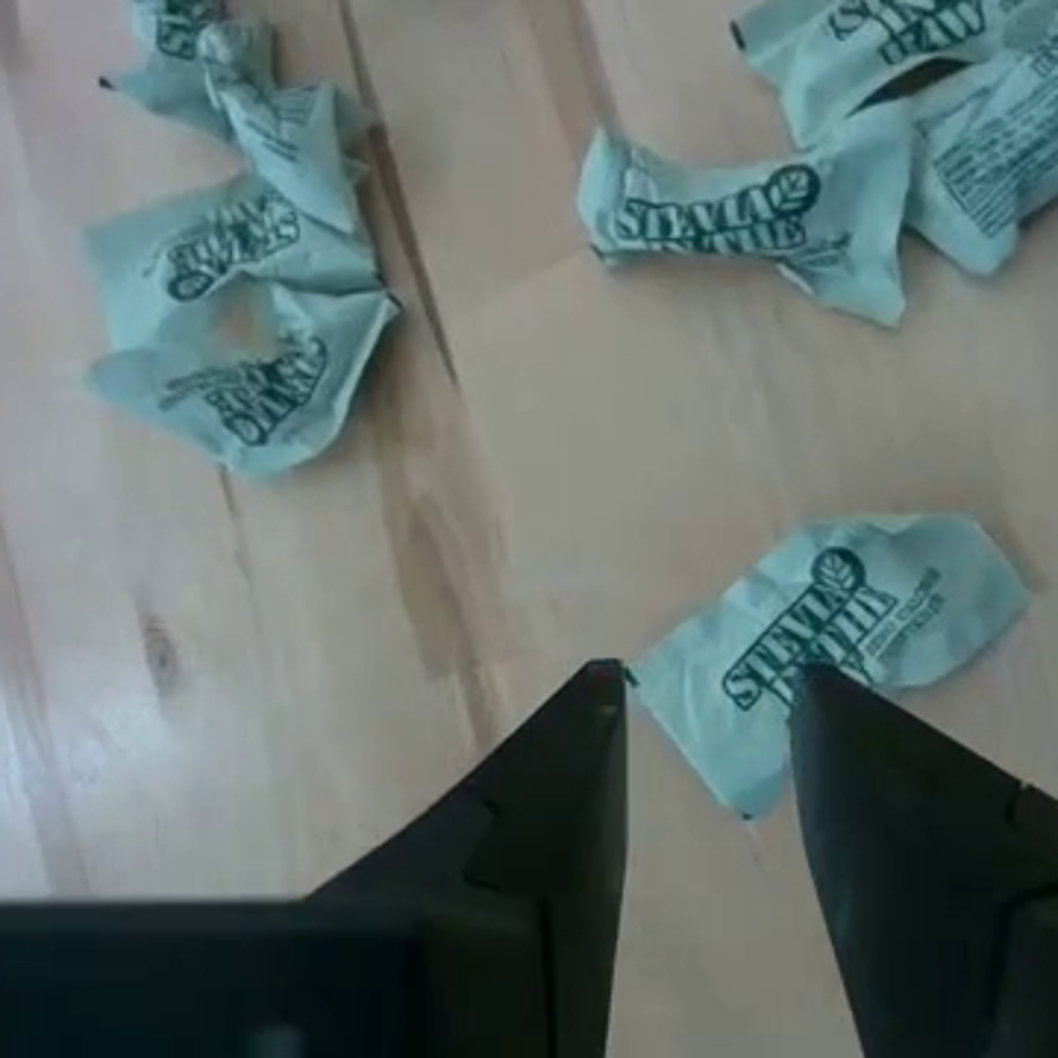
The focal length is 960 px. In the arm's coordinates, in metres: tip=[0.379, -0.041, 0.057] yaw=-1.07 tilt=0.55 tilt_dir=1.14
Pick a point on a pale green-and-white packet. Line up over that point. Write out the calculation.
Pale green-and-white packet: pixel (883, 592)
Going straight down, the gripper lands at: (789, 678)
Gap right in the image: about 0.016 m
Gap up in the image: about 0.014 m
Image right, in the arm's axes = (cos(yaw), sin(yaw)) = (cos(-1.07), sin(-1.07)) = (0.480, -0.877)
Image up, in the arm's axes = (-sin(yaw), cos(yaw)) = (0.877, 0.480)
Move = gap right * image right + gap up * image up = 0.016 * (0.480, -0.877) + 0.014 * (0.877, 0.480) = (0.020, -0.007) m
Target = tip + move = (0.379, -0.041) + (0.020, -0.007) = (0.399, -0.048) m
Length of the move = sqrt(0.020^2 + (-0.007)^2) = 0.021 m
Lined up already (within 0.02 m)? 0.021 >= 0.02, so no
